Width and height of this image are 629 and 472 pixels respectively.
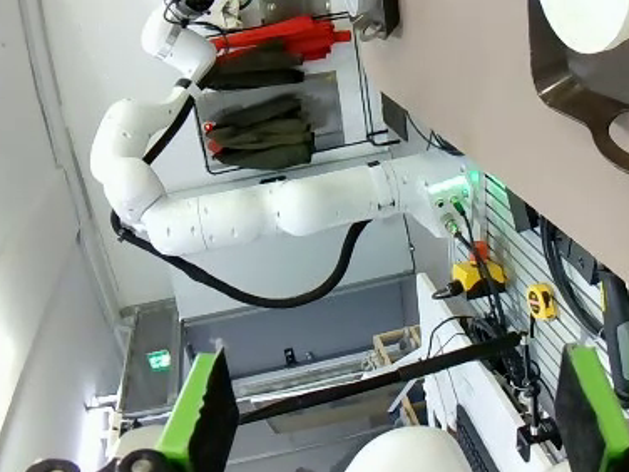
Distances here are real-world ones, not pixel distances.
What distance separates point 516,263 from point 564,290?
0.18 m

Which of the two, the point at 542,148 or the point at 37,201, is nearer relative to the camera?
the point at 542,148

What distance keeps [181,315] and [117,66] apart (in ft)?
6.55

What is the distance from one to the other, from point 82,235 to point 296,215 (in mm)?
3536

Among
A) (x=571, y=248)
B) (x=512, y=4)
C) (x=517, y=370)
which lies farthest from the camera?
(x=517, y=370)

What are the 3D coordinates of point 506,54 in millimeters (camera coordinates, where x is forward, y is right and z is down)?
(572, 192, -183)

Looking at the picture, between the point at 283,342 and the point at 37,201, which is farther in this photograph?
the point at 283,342

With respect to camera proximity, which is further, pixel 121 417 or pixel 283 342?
pixel 283 342

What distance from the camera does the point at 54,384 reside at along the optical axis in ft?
10.39

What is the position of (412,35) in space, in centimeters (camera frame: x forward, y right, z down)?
(88.3, 14.6, -30.5)

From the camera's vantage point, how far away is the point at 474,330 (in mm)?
1148

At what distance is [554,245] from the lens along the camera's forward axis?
32.90 inches

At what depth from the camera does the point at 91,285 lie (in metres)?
4.19

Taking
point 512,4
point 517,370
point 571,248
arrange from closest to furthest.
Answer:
point 512,4 < point 571,248 < point 517,370

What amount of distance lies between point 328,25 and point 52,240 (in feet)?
7.83

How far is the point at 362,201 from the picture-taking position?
1.14 metres

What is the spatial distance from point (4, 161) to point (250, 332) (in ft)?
8.14

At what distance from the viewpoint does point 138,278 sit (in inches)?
182.83

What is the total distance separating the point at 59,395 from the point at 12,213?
3.426 ft

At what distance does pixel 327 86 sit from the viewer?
14.652 feet

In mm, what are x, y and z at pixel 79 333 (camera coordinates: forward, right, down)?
(3764, -1548, 649)

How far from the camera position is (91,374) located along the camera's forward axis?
3779mm

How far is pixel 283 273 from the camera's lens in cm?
472.5
